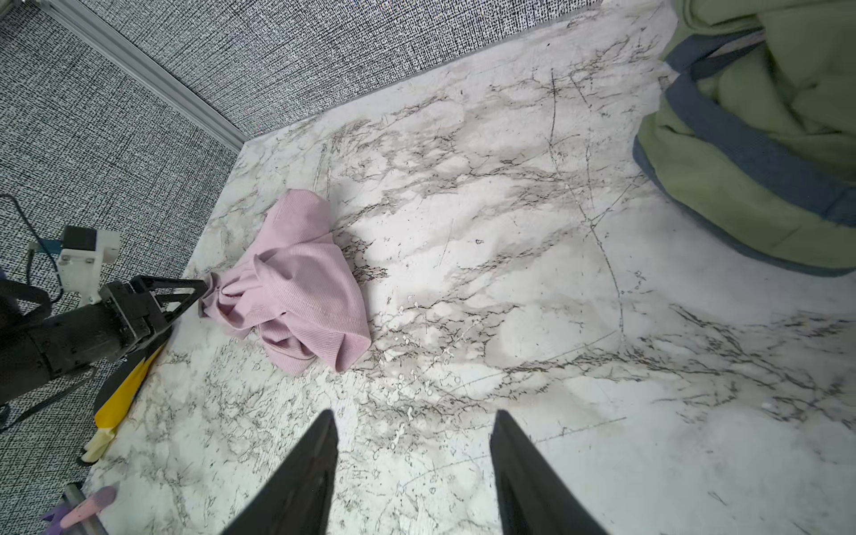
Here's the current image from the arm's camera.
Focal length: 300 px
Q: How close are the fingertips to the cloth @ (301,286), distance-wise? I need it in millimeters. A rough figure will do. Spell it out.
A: Two hundred forty-seven millimetres.
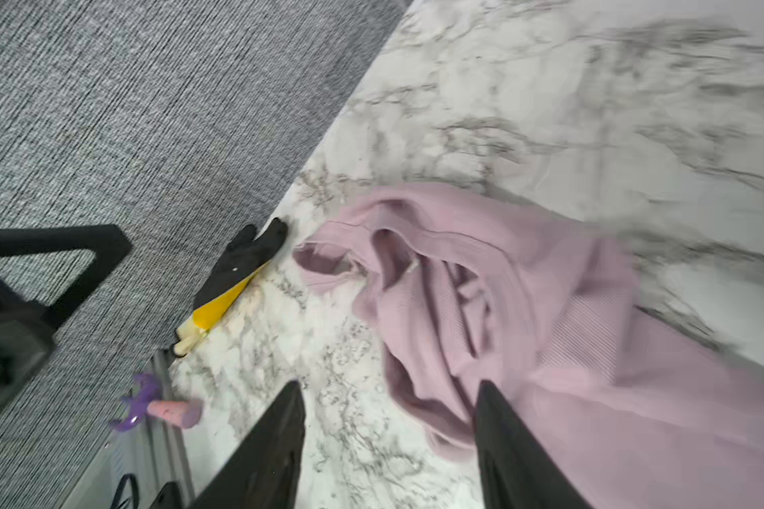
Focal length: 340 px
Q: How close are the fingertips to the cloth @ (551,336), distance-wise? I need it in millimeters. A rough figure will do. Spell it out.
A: One hundred fifty-five millimetres.
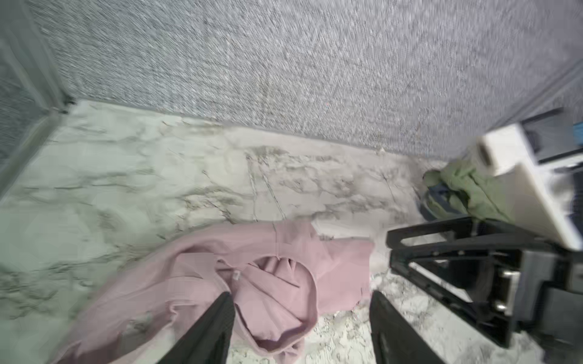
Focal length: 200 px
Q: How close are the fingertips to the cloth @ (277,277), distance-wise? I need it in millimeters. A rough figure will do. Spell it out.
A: Two hundred sixteen millimetres.
